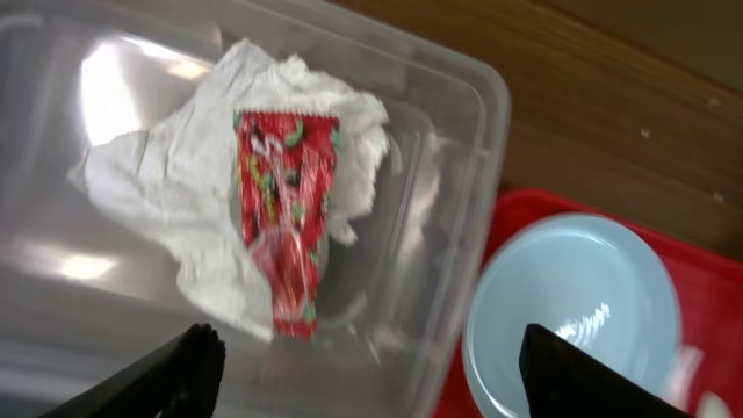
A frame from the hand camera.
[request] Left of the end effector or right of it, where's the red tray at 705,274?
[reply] Right, no doubt.
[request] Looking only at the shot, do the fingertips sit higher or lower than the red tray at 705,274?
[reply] The fingertips are lower in the shot.
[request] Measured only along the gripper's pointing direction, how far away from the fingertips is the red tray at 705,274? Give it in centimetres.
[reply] Around 19.2 centimetres to go.
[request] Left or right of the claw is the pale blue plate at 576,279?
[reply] Hmm, right.
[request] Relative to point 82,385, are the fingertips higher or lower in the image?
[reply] The fingertips are higher in the image.
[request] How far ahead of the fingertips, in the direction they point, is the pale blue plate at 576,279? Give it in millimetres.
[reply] 170 millimetres or so.
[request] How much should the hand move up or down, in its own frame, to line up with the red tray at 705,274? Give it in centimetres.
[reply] The gripper should go 11.8 centimetres down.
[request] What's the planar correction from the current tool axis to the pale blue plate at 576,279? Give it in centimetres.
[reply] Move 16.1 centimetres right and 10.6 centimetres down.
